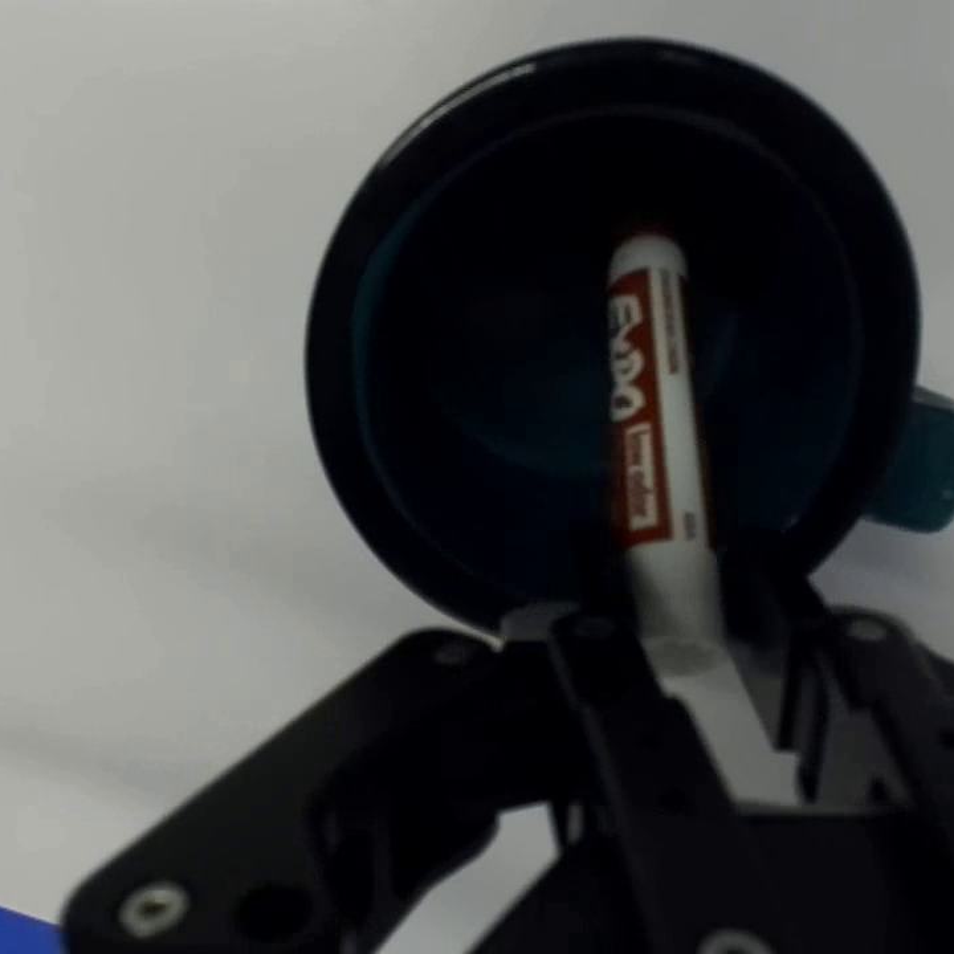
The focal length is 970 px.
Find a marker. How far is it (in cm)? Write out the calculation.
Position in the image: (659, 423)
Opposite edges: (613, 460), (701, 450)
Span in the image = √((701 - 613)² + (460 - 450)²) = 89 px
Real span ≈ 1.5 cm
Distance from the camera = focal length × real span / span in the image = 970 × 1.5 / 89 = 16.3 cm
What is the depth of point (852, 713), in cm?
10.7
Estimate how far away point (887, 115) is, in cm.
23.2
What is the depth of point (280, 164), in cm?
23.5
